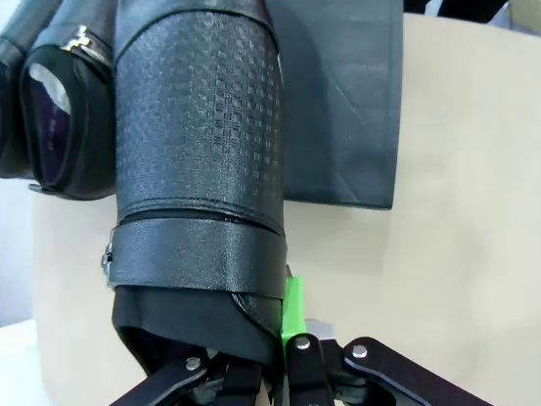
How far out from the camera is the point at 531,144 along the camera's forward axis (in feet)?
0.916

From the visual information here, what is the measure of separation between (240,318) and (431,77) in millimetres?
309

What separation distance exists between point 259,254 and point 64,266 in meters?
0.442

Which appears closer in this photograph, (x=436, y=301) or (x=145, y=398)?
(x=145, y=398)

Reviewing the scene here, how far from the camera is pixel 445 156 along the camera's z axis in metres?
0.306

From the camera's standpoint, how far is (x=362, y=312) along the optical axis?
1.068 feet

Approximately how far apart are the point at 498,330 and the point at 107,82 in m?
0.415

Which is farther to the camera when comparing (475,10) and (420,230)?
(475,10)

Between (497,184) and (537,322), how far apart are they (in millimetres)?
150

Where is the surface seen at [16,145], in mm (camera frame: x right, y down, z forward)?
(-252, -57, 285)

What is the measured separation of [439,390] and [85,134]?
26.4cm

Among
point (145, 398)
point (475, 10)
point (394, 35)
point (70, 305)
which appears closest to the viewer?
point (145, 398)

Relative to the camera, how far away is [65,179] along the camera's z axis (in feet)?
0.784

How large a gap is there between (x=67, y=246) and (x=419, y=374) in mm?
475

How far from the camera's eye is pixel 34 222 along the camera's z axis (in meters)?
0.456

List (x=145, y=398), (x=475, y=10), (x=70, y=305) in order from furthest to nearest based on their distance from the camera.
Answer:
(x=475, y=10) → (x=70, y=305) → (x=145, y=398)

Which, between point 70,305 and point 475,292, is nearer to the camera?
point 475,292

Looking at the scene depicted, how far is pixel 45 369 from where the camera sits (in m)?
0.457

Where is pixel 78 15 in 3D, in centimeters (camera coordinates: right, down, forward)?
(-15.2, -14.8, 22.4)

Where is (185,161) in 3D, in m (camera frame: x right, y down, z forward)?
(-0.026, -0.013, 0.107)

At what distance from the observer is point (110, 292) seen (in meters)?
0.411

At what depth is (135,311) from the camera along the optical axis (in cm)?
10.1

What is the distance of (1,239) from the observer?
1813 mm
